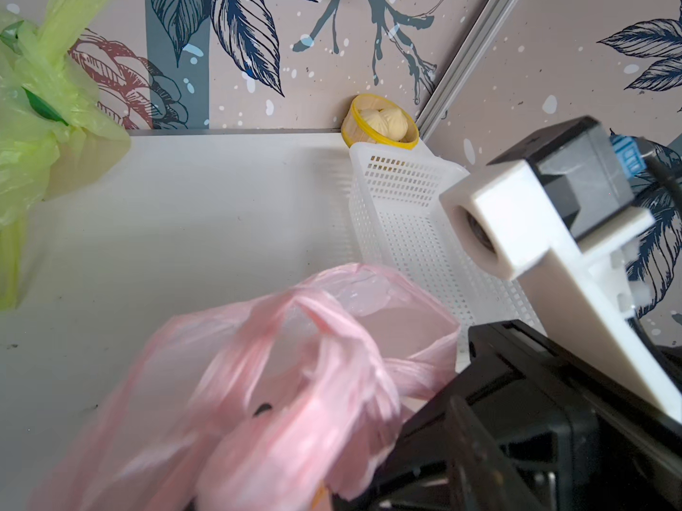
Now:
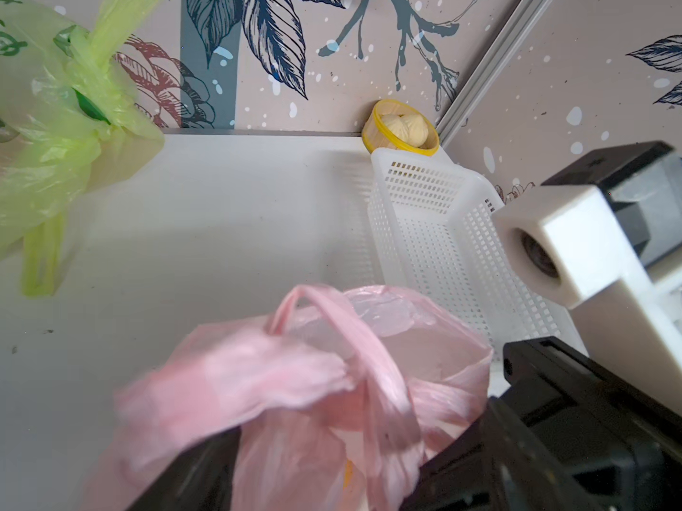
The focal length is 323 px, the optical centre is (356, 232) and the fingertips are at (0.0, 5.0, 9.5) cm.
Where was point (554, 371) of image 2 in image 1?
[509, 349]
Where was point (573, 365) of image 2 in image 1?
[530, 344]
